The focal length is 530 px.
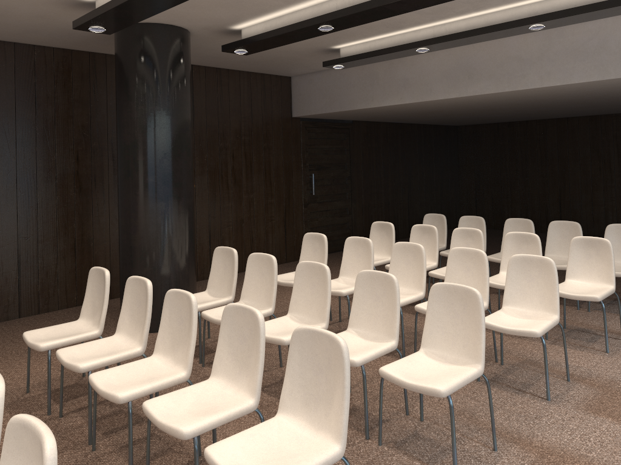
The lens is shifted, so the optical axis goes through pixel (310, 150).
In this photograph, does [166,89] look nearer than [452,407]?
No

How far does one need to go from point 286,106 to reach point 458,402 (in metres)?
6.08

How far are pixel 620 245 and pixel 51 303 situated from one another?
21.4 ft

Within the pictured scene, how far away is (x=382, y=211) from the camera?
423 inches

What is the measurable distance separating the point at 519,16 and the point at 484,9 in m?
0.34

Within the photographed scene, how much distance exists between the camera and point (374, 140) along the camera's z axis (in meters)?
10.7

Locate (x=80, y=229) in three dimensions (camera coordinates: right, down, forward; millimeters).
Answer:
(-2831, 976, 6538)

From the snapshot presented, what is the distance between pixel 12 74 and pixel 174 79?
6.75 feet

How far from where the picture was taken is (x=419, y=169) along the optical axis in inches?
462

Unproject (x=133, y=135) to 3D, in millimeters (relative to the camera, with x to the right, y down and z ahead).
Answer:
(-1802, -149, 5417)

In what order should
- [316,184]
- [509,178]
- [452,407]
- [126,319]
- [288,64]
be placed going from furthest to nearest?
[509,178] > [316,184] > [288,64] > [126,319] > [452,407]

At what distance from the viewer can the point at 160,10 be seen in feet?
13.9

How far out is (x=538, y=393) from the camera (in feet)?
12.3

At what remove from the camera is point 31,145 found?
619cm

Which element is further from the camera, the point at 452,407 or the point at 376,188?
the point at 376,188

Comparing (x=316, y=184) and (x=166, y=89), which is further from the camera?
(x=316, y=184)

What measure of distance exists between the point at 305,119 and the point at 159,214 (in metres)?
4.37

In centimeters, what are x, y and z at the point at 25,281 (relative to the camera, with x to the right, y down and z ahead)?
(-327, 151, 608)

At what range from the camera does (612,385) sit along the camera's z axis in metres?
3.83

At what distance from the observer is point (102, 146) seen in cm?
677

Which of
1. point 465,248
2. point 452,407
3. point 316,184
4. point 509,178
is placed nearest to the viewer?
point 452,407

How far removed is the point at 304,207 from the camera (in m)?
9.22

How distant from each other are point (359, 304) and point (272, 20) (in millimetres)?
3014
